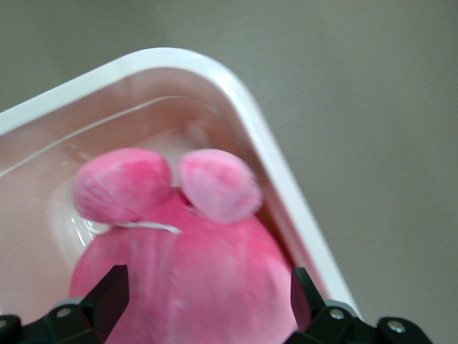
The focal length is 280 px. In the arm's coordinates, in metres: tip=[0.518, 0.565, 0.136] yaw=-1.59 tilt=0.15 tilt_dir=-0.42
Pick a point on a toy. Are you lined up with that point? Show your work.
Toy: at (194, 265)
Going straight down, the gripper lands at: (212, 266)
Error right in the image: about -0.012 m
Error up in the image: about 0.001 m
Image right, in the arm's axes = (cos(yaw), sin(yaw)) = (cos(-1.59), sin(-1.59)) = (-0.019, -1.000)
Image up, in the arm's axes = (-sin(yaw), cos(yaw)) = (1.000, -0.019)
Move = error right * image right + error up * image up = -0.012 * (-0.019, -1.000) + 0.001 * (1.000, -0.019) = (0.001, 0.012) m
Target = tip + move = (0.518, 0.565) + (0.001, 0.012) = (0.519, 0.577) m
Length of the move = sqrt(0.001^2 + 0.012^2) = 0.012 m
Lined up (within 0.02 m)? 0.012 < 0.02, so yes
